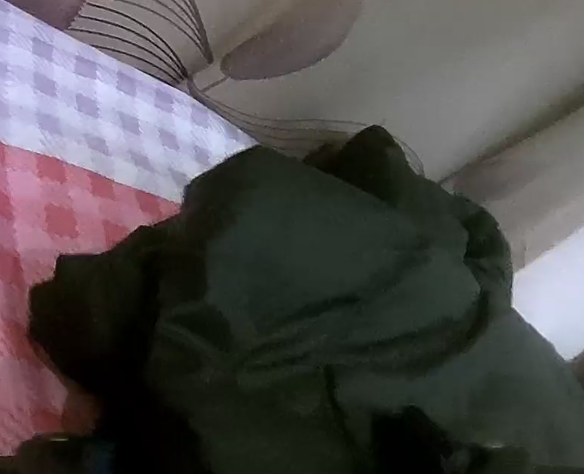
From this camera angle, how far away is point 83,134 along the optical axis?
225 mm

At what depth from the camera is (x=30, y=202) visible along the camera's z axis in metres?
0.17

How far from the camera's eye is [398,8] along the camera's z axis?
0.950ft

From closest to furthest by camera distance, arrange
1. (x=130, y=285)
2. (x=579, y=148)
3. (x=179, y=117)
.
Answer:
(x=130, y=285)
(x=179, y=117)
(x=579, y=148)

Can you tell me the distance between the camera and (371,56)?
0.32 m

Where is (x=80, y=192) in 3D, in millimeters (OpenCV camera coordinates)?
(-79, -18, 199)

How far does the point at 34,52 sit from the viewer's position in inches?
8.99

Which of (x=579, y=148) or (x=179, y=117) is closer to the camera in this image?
(x=179, y=117)

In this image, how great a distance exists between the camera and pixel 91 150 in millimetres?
221

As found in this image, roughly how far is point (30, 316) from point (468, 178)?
401mm

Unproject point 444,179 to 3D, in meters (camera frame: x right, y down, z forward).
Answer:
(0.132, -0.051, 0.470)

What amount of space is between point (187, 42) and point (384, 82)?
0.12 meters

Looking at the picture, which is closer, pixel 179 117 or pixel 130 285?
pixel 130 285

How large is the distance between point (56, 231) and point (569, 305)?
0.85 meters

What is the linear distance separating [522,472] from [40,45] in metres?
0.26

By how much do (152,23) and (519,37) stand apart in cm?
23.2

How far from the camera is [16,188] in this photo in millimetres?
171

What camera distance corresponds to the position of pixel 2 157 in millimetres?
174

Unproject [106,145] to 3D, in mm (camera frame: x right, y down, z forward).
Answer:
(-80, -41, 234)

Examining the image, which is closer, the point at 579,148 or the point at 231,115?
the point at 231,115

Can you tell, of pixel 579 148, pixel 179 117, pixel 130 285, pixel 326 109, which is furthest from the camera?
pixel 579 148

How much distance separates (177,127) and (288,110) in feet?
0.25

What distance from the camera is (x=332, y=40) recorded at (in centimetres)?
29.7
